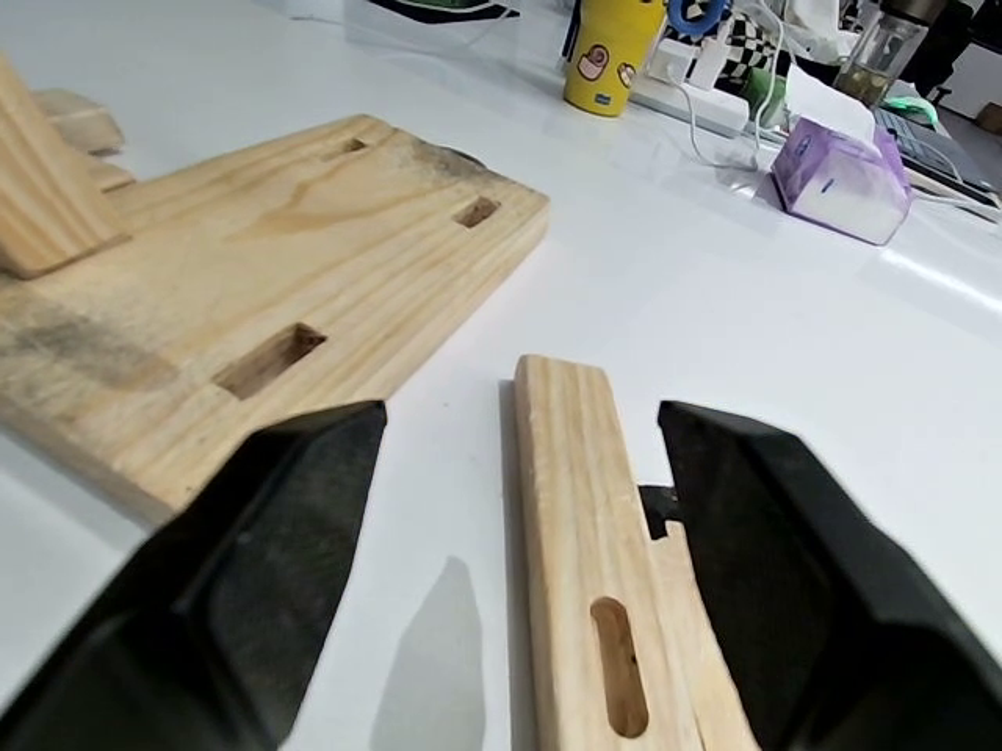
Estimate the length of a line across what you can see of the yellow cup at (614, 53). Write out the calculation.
Actual size ≈ 6.7 cm
Edges: (575, 44), (642, 60)
Apparent size = √((642 - 575)² + (60 - 44)²) = 69 px
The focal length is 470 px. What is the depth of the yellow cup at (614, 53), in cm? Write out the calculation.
Depth = focal length × actual size / apparent size = 470 × 6.7 / 69 = 45.6 cm
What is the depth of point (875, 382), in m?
0.268
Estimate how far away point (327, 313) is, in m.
0.167
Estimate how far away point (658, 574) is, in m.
0.137
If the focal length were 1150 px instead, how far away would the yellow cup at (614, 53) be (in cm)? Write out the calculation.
Depth = focal length × actual size / apparent size = 1150 × 6.7 / 69 = 111.7 cm
